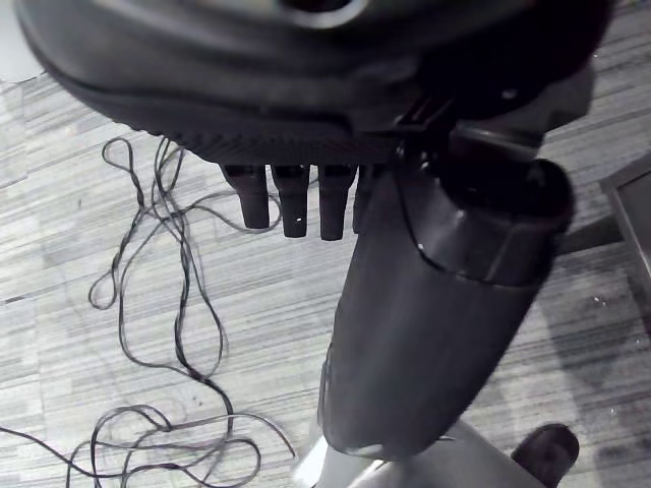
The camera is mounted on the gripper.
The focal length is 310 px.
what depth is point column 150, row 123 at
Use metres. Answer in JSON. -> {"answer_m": 0.055}
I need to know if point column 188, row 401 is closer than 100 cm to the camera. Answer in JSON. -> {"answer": true}
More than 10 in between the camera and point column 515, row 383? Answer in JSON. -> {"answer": true}
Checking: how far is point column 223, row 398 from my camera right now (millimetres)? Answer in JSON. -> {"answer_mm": 654}
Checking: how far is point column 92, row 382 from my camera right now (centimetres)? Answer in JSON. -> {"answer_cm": 72.2}
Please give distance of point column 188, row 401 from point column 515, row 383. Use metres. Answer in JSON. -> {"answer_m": 0.646}
